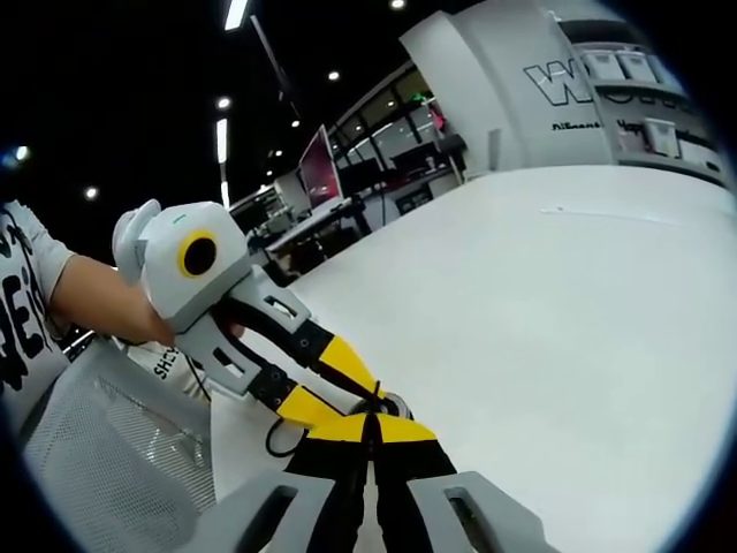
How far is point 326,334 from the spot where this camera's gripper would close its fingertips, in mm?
52

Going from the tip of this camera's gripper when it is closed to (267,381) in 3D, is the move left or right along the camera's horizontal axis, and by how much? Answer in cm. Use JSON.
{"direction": "left", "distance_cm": 6.1}

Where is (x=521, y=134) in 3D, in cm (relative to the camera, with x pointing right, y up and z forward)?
(116.4, 124.1, 132.9)

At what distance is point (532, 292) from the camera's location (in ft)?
0.619

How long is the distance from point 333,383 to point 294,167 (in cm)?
488.5

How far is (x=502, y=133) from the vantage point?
4.715 feet

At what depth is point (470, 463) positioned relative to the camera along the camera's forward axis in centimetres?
9.7

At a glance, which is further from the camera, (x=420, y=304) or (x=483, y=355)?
(x=420, y=304)

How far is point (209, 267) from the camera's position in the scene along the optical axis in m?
0.116

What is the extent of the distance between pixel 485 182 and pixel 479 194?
0.662ft

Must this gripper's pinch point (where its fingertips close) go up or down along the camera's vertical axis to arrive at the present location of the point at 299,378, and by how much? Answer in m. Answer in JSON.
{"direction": "down", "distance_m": 0.023}

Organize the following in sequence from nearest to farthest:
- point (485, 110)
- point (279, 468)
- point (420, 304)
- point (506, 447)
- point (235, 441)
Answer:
1. point (506, 447)
2. point (279, 468)
3. point (235, 441)
4. point (420, 304)
5. point (485, 110)

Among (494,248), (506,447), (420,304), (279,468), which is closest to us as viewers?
(506,447)

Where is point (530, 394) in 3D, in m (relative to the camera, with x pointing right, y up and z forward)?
(0.095, -0.061, 0.114)

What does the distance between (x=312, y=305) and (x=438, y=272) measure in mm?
200

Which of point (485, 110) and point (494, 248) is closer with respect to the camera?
point (494, 248)

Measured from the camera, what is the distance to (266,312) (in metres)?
0.145

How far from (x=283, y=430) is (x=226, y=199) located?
471.4 cm

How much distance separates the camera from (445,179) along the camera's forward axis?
6.438 ft

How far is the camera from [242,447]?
6.41 inches

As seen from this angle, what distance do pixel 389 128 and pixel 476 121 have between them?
179.5 cm

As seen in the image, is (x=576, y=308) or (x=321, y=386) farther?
(x=321, y=386)

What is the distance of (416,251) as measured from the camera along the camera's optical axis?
401 millimetres

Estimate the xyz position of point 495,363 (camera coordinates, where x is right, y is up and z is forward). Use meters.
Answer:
(0.086, -0.048, 0.148)

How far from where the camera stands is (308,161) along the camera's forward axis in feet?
2.368

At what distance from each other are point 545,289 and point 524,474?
0.536 feet

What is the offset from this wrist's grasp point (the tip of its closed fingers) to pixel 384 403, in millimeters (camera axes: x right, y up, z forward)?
(3, -3, 8)
